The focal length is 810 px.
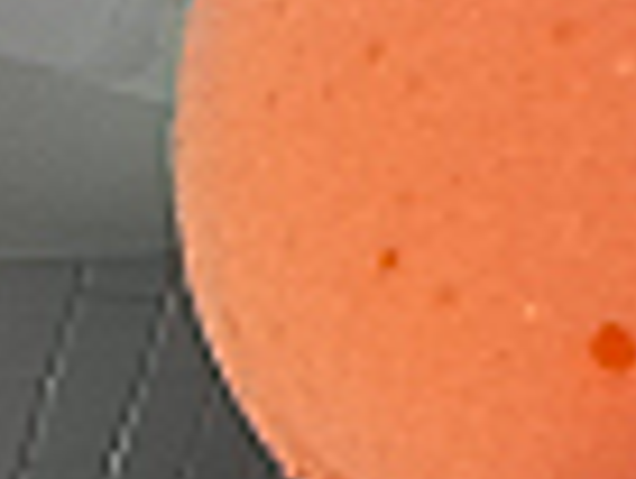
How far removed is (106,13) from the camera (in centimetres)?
38.7

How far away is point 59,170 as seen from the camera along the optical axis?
41.3 cm

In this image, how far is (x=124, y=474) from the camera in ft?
2.422

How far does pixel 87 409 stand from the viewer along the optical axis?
2.241 ft

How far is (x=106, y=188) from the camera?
1.410 ft

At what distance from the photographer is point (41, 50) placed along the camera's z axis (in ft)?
1.254
